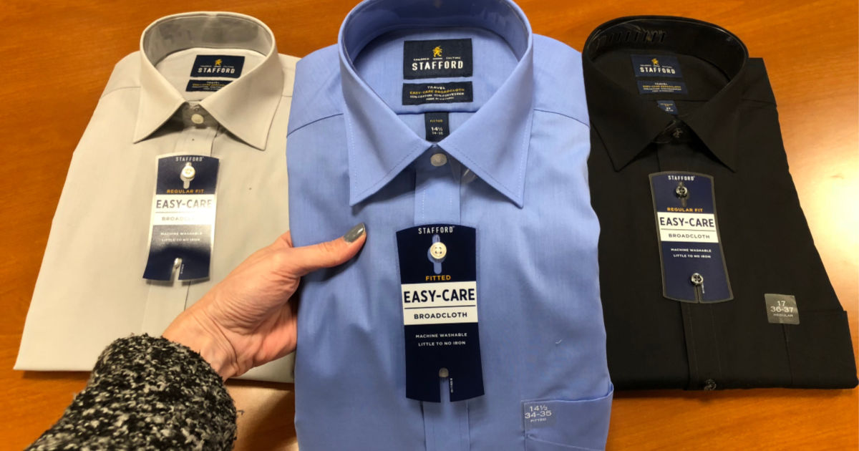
Okay, the folded dress shirt at pixel column 117, row 185 versus the navy blue hang tag at pixel column 439, row 310: which one's closer to the camera?
Answer:
the navy blue hang tag
Find the depth of the white shirt collar at pixel column 232, row 98. Roughly is fine. Spell it out.
Answer:
five hundred forty-eight millimetres
Checking: how far is the shirt placket at pixel column 692, row 313 from my camera right now? Roughly is fine. Spell it out.
Answer:
five hundred nineteen millimetres
Work out how far the surface at column 615, row 138 is from the camera's viewpoint. Roughly is fine. Spell it out.
Answer:
five hundred sixty-five millimetres
Which of the surface at column 351, row 253 or the shirt collar at pixel column 639, row 111 is the shorter distance from the camera?
Answer:
the surface at column 351, row 253
